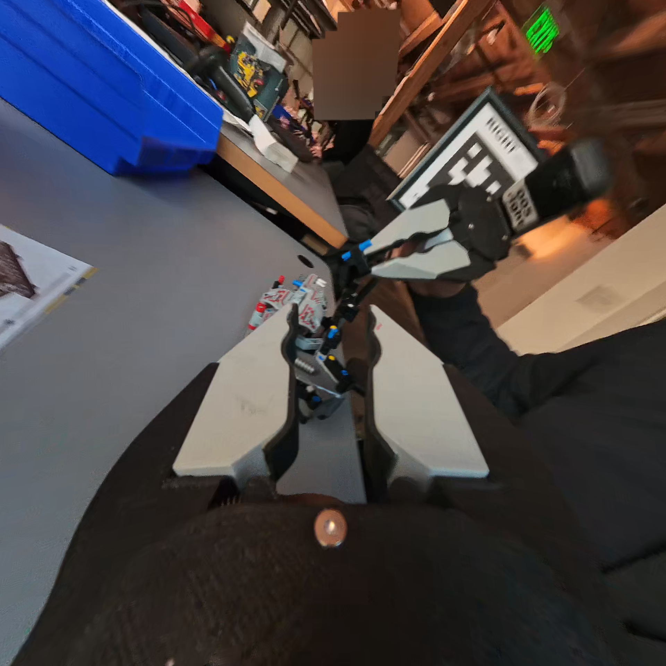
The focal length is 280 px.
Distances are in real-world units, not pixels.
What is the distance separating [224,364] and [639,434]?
32.7cm

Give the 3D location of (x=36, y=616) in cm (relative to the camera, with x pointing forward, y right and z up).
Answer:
(9.2, -9.8, -9.4)

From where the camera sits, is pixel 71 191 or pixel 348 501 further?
pixel 71 191

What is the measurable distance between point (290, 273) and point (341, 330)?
211 mm

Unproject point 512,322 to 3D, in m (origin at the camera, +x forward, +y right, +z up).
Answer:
(2.797, 1.794, 0.106)

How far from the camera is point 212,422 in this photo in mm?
73

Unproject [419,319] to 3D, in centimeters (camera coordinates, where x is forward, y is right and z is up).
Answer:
(42.3, 13.2, 2.1)

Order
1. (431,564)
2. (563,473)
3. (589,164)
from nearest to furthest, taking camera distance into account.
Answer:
(431,564), (589,164), (563,473)

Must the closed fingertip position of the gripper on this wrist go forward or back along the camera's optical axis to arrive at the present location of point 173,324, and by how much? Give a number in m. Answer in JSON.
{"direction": "forward", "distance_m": 0.062}

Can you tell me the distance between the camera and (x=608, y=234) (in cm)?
456.8

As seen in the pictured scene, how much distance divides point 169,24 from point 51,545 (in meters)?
4.428

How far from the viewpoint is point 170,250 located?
0.901 feet

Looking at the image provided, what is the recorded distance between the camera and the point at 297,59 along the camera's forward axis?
4991 millimetres

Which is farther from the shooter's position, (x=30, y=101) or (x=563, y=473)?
(x=30, y=101)

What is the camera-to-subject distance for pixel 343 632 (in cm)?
3.9

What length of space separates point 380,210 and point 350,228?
0.940 ft

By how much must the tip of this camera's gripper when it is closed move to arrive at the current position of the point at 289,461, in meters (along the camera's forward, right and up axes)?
(-0.076, -0.012, -0.050)

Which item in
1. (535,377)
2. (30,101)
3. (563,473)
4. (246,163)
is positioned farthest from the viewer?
(246,163)

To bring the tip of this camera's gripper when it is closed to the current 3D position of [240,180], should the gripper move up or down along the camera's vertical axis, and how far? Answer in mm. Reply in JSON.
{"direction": "up", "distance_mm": 271}

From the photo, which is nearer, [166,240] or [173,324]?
[173,324]

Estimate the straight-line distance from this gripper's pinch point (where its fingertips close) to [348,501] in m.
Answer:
0.152

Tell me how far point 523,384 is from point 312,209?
461 mm

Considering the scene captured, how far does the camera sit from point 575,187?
0.653 ft

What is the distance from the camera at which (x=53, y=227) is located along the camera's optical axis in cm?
20.3

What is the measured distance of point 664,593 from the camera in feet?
0.532

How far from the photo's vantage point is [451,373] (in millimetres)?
90

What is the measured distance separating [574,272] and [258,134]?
3130 millimetres
